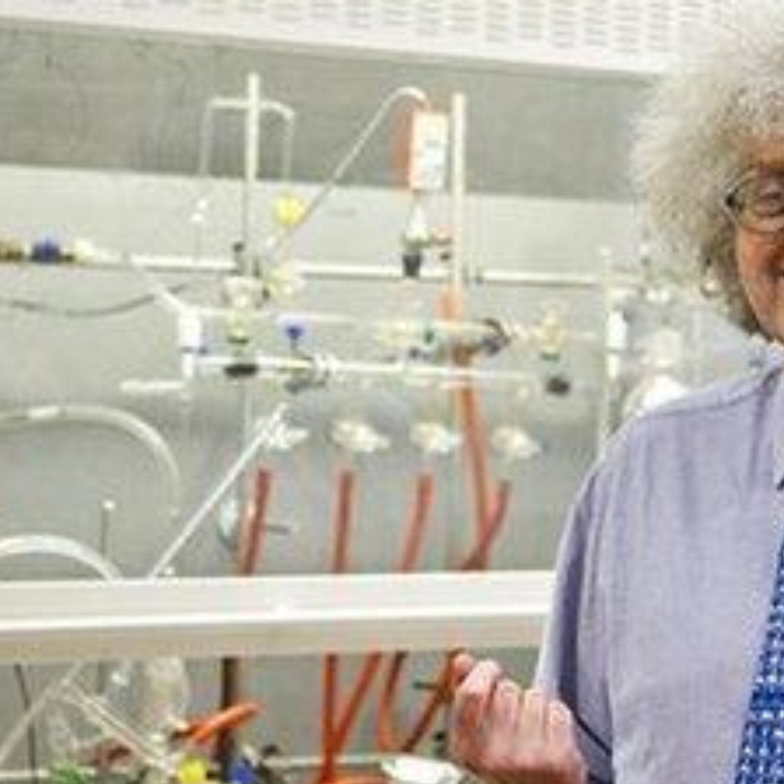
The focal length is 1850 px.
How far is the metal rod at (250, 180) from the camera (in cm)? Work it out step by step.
Edges: (252, 72), (249, 263)
Real size ≈ 35.6 cm
Apparent size = √((252 - 249)² + (263 - 72)²) = 191 px
Depth = focal length × real size / apparent size = 1850 × 35.6 / 191 = 344.8 cm
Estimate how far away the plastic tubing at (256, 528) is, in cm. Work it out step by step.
Edges: (269, 470), (242, 576)
Real size ≈ 21.9 cm
Apparent size = √((269 - 242)² + (576 - 470)²) = 109 px
Depth = focal length × real size / apparent size = 1850 × 21.9 / 109 = 371.7 cm
